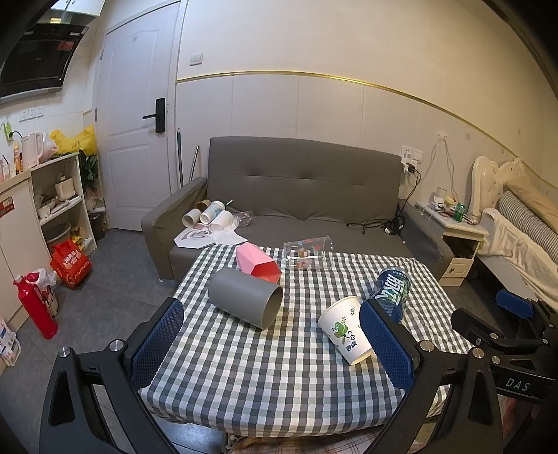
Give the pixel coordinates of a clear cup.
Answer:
[309, 251]

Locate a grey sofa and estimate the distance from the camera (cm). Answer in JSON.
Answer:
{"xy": [307, 196], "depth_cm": 117.5}

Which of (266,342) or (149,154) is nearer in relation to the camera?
(266,342)

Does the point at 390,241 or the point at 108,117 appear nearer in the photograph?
the point at 390,241

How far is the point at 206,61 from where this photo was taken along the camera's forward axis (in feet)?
3.170

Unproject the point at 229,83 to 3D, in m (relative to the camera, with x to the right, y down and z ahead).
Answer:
(-0.257, -0.947, 1.038)

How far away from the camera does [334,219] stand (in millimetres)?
1192

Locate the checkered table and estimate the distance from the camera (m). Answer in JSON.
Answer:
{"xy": [244, 377], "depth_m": 0.232}

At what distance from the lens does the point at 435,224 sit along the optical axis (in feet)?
3.316

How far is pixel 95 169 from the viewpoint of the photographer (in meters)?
1.286

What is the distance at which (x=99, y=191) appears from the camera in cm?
146.4

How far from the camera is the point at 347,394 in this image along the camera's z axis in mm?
208

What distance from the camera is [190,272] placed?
1.368 feet

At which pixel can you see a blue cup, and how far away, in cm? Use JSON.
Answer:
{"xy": [392, 290], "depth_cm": 29.6}

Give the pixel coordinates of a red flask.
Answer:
[35,307]

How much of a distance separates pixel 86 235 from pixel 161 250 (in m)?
1.104

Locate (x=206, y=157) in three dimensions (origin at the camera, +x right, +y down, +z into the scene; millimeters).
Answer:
(-419, -530, 1272)

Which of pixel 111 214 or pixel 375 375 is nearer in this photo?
pixel 375 375

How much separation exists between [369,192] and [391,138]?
15.85 inches

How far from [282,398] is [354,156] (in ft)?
3.881

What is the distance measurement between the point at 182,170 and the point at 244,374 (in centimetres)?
137.7

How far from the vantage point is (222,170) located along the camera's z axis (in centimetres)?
119.6

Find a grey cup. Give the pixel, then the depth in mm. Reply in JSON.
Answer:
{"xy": [246, 302], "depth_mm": 288}
